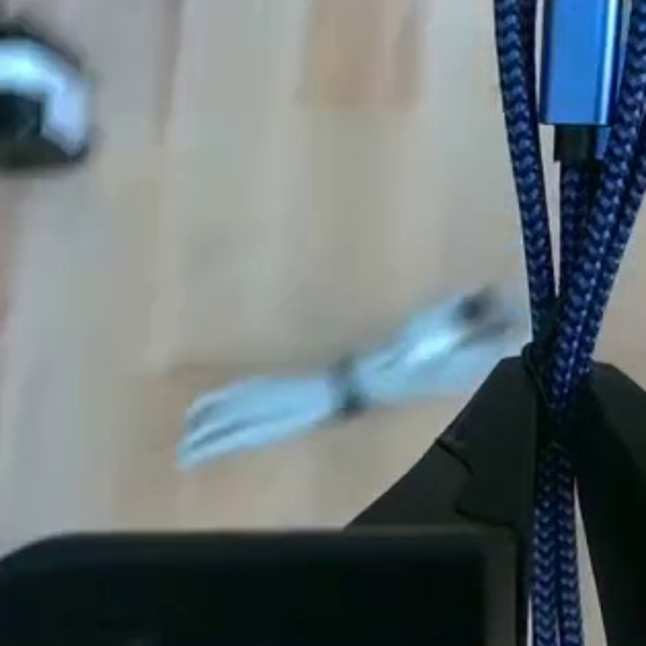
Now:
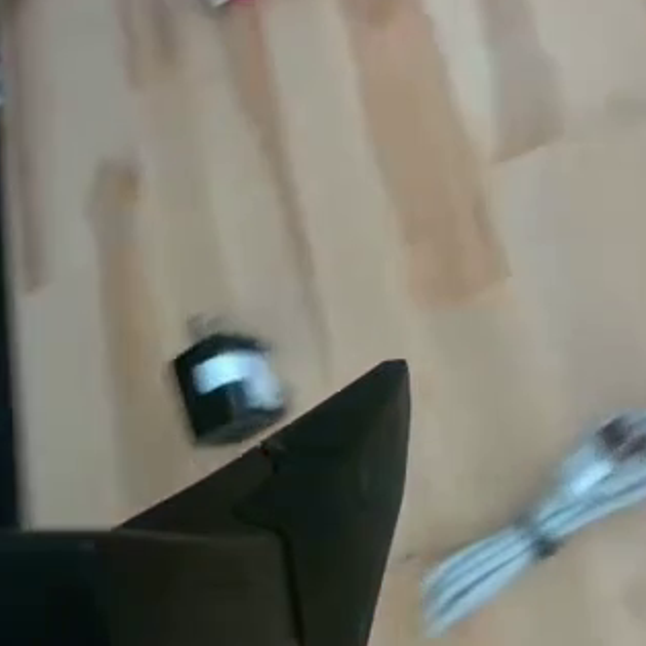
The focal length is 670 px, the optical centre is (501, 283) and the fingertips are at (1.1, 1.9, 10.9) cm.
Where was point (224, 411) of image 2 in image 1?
[3, 123]
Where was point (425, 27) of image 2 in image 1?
out of view
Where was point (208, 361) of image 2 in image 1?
out of view
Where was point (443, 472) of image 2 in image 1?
[266, 290]
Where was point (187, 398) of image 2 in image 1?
out of view
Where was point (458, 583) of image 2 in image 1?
[232, 416]
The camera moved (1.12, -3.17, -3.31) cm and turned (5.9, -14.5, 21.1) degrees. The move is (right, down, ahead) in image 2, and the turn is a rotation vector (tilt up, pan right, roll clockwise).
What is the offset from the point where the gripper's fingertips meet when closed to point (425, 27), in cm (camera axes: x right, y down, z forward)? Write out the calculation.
Same point in image 1: out of view, so can't triangulate
Depth ≈ 30.6 cm
Right of the camera = (x − centre x) × depth / focal length = (425 − 501) × 30.6 / 670 = -3.5 cm
Down from the camera = (y − centre y) × depth / focal length = (27 − 283) × 30.6 / 670 = -11.7 cm
From the fingertips = (right, down, depth) − fingertips = (-3.5, -11.7, 30.6) − (1.1, 1.9, 10.9) = (-4.6, -13.6, 19.7) cm
Between the fingers? no
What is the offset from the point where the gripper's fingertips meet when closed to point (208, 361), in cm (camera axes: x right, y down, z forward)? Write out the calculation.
Same point in image 1: out of view, so can't triangulate
Depth ≈ 27.1 cm
Right of the camera ≈ -12.0 cm
Down from the camera ≈ 3.2 cm
From the fingertips = (right, down, depth) − fingertips = (-12.0, 3.2, 27.1) − (1.1, 1.9, 10.9) = (-13.1, 1.3, 16.2) cm
Between the fingers? no
